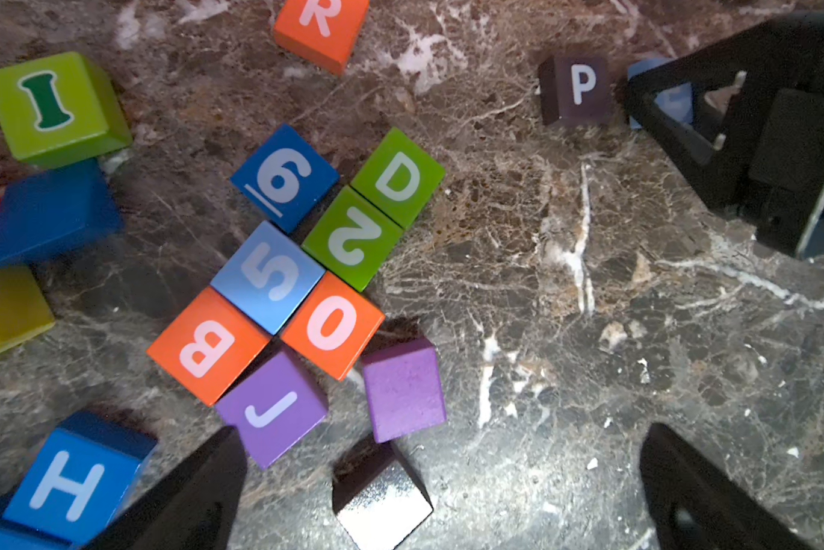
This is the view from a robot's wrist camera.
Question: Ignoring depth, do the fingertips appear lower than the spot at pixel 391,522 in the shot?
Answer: no

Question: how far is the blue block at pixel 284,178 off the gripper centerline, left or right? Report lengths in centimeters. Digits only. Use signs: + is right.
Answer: -6.1

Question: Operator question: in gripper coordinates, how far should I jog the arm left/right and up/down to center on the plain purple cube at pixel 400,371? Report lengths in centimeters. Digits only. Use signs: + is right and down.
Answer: [-1.6, 3.9]

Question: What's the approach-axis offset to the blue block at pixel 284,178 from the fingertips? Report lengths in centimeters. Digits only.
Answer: 8.5

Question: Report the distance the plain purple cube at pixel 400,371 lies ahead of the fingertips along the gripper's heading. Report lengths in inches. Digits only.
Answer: 2.3

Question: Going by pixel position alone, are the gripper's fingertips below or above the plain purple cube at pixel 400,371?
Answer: below

